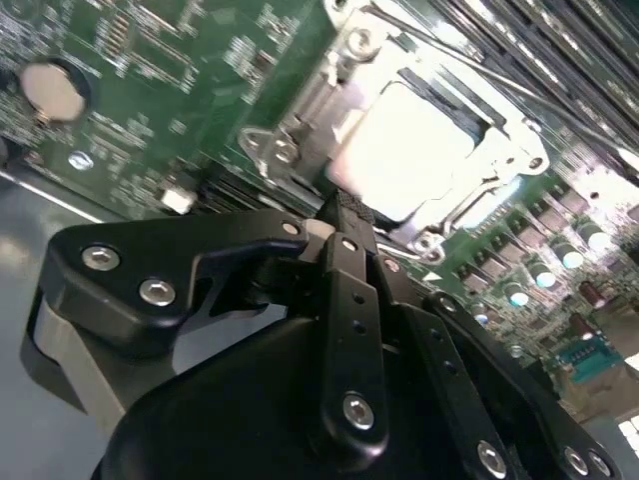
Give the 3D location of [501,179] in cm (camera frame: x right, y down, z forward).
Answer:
(7.1, -2.2, 15.3)

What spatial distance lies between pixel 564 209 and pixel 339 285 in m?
0.116

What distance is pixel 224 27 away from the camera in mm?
130

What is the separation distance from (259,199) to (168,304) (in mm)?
96

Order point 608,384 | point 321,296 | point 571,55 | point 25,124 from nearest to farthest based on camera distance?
1. point 321,296
2. point 571,55
3. point 25,124
4. point 608,384

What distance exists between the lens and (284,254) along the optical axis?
10.9 centimetres

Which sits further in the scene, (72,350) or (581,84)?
(581,84)

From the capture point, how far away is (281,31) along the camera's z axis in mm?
130

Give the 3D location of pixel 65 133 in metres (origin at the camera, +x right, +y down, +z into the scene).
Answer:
(-0.098, -0.040, 0.152)

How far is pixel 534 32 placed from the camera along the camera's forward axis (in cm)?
12.6

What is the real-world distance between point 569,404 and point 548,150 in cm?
13.8

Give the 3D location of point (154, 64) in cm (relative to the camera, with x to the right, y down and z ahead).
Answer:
(-5.7, -6.0, 13.7)

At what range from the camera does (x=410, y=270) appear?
186 millimetres

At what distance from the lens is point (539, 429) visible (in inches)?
3.38

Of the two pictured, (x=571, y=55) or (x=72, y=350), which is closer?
(x=72, y=350)

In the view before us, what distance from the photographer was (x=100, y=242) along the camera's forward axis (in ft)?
0.252

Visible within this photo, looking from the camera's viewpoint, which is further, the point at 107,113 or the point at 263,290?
the point at 107,113

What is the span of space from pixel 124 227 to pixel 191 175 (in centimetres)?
6.3

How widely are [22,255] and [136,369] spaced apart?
0.146m

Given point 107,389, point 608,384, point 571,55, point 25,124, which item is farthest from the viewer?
point 608,384

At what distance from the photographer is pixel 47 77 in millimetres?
134

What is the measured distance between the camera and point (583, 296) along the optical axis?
0.618ft
